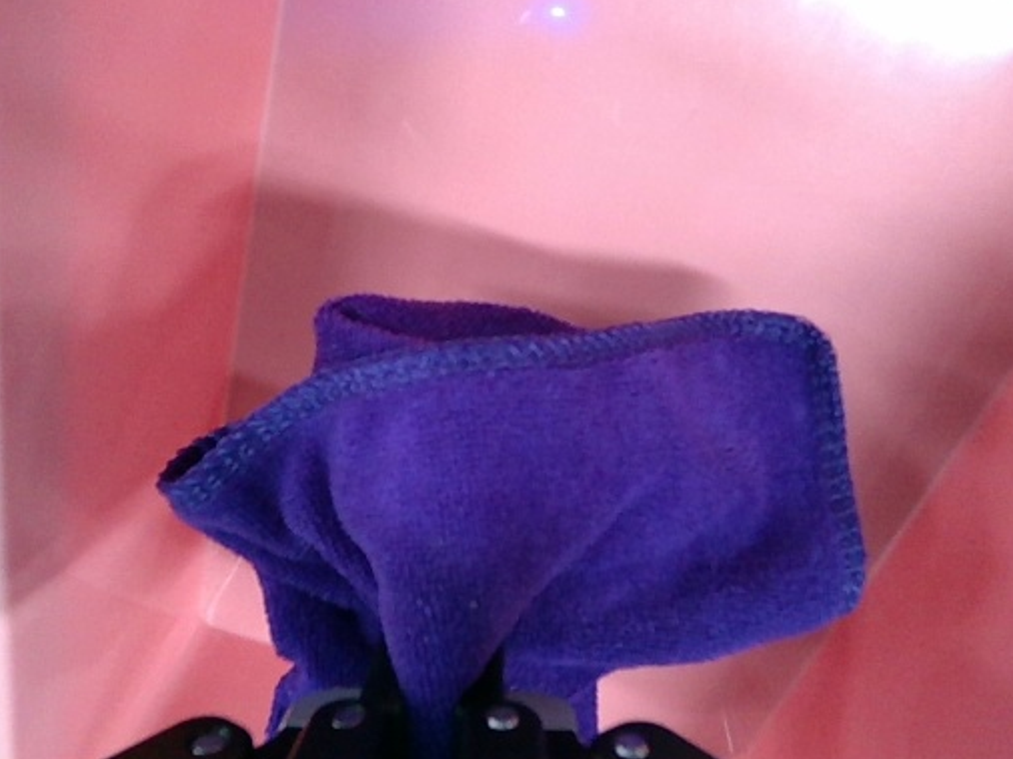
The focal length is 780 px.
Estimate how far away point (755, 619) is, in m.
0.162
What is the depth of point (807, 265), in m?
0.215
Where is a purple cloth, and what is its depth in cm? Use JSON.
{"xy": [483, 477], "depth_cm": 13.3}
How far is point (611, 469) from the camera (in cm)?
14.6
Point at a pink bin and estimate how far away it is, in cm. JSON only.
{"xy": [843, 111], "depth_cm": 19.5}
